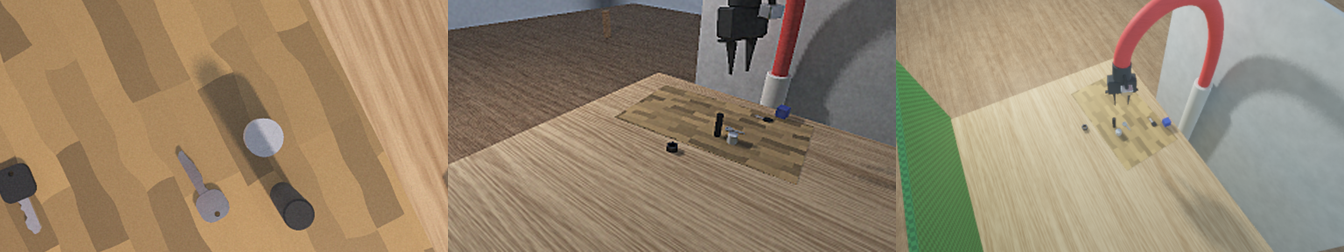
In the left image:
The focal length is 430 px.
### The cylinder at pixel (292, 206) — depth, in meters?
Approximately 0.230 meters

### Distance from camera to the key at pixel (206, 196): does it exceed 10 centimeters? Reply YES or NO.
YES

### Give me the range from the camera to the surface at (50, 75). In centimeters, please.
Approximately 29.2 centimeters

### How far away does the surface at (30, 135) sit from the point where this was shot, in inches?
Approximately 11.5 inches

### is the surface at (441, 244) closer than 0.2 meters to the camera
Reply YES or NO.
NO

